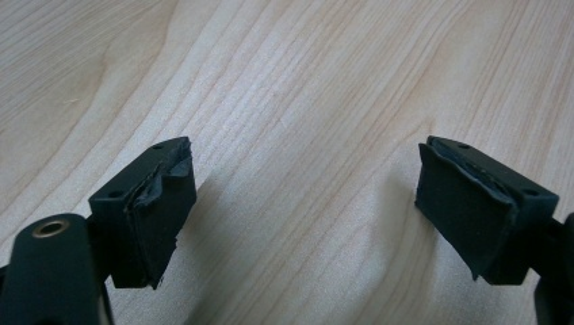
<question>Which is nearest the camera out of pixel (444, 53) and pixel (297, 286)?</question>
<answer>pixel (297, 286)</answer>
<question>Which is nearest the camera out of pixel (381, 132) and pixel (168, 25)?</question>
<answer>pixel (381, 132)</answer>
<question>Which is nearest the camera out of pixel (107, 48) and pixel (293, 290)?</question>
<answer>pixel (293, 290)</answer>
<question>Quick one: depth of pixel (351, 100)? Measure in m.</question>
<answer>around 0.119 m</answer>
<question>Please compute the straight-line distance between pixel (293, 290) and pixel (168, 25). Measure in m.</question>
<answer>around 0.127 m</answer>
